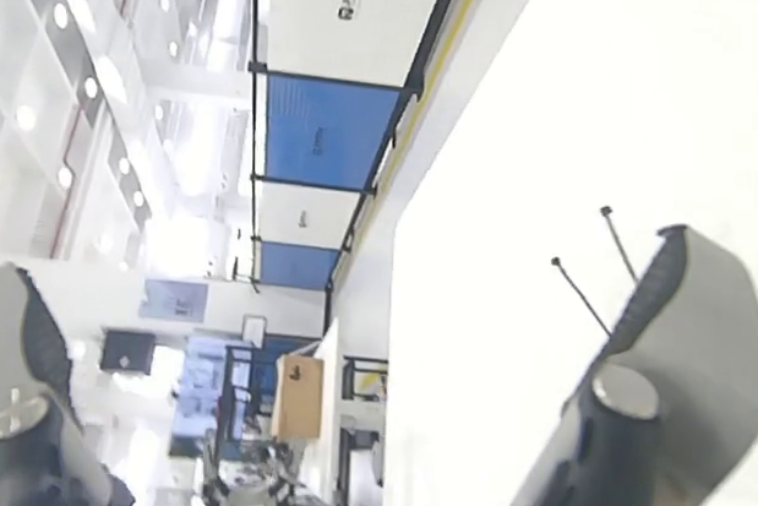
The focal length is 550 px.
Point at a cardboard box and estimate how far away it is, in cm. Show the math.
Position in the image: (301, 377)
Edges: (295, 439), (301, 357)
Apparent size = √((301 − 295)² + (439 − 357)²) = 82 px
True size ≈ 31.1 cm
Distance = focal length × true size / apparent size = 550 × 31.1 / 82 = 208.6 cm
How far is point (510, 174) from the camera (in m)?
0.540
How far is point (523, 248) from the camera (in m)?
0.496
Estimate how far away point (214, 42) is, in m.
5.265
